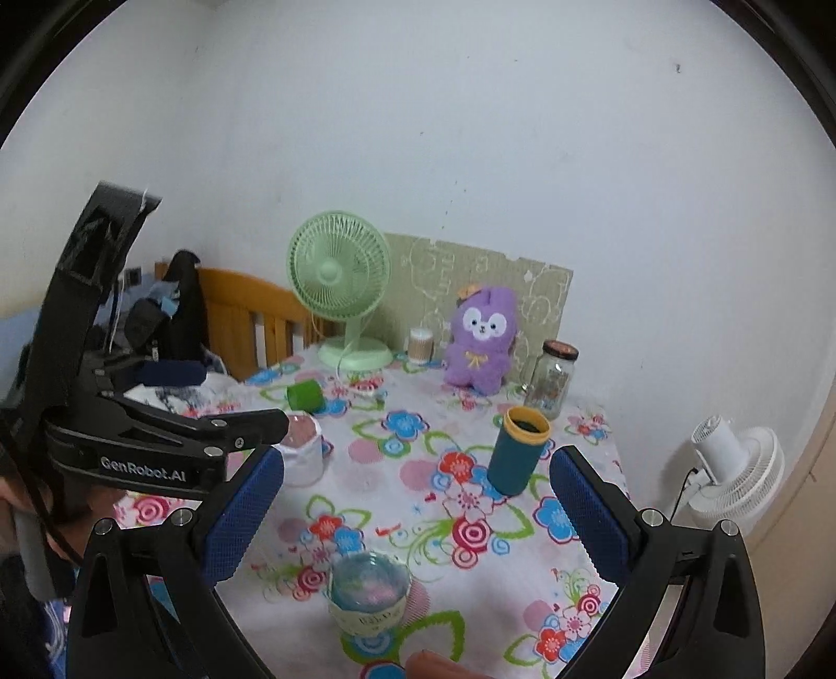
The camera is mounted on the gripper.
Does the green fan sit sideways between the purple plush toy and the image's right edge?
No
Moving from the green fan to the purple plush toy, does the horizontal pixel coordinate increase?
Yes
